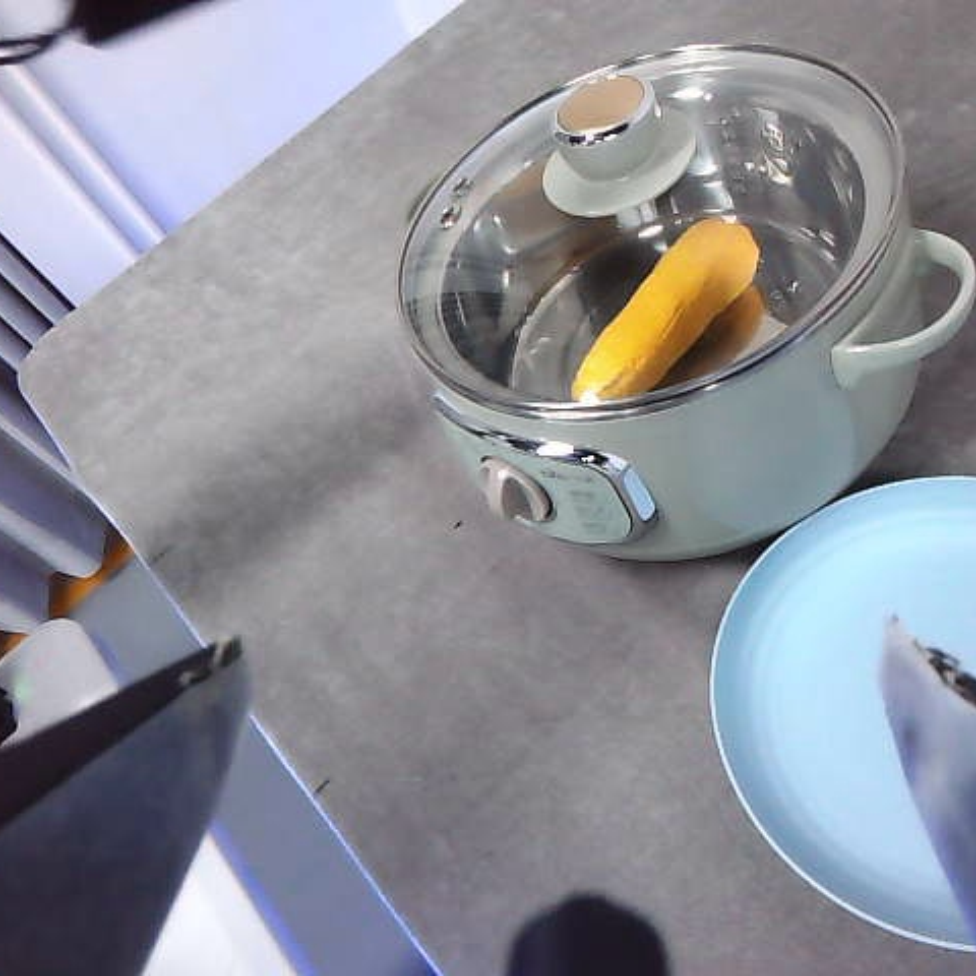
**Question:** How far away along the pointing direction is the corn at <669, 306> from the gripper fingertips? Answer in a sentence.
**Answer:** The remaining forward travel before the fingers are even with the corn at <669, 306> is 34.8 cm.

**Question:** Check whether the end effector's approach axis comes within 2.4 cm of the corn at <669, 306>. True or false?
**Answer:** False.

